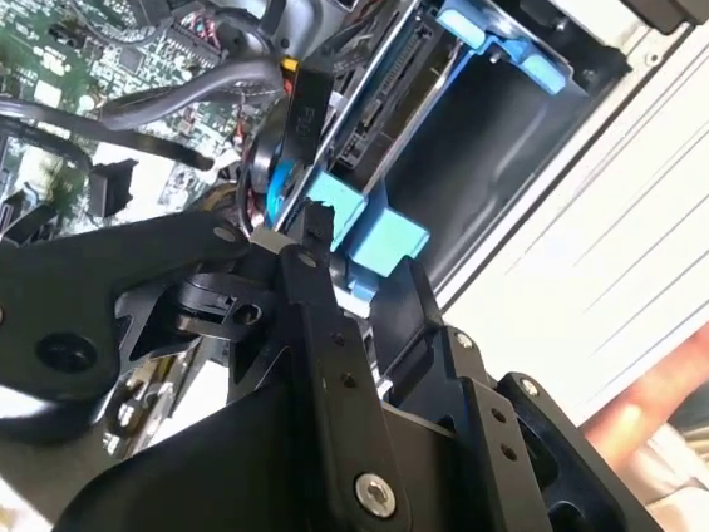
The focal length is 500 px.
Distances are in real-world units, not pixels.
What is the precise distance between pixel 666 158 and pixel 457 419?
0.333m

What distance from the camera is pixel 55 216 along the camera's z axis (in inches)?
12.76

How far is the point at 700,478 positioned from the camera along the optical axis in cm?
56.0

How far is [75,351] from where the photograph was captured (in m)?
0.064

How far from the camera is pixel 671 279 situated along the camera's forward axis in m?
0.394

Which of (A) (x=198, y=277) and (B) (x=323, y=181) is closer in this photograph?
(A) (x=198, y=277)

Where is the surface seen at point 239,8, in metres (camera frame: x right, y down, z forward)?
(-0.064, -0.142, 0.273)

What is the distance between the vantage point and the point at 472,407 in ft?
0.301

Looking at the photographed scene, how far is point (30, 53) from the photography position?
0.283 metres

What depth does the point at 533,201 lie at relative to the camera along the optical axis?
0.179m

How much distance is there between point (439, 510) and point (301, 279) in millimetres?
52

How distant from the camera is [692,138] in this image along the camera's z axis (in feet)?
1.106

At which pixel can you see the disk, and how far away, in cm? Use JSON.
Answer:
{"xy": [399, 84], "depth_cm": 17.5}

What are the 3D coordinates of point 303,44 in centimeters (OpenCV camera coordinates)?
(-3.1, -13.1, 29.6)

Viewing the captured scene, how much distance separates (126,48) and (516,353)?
36.7 centimetres

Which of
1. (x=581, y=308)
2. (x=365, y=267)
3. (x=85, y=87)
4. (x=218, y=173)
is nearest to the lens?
(x=365, y=267)

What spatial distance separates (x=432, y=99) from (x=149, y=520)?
16.2 cm

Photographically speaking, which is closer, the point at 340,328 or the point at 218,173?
the point at 340,328
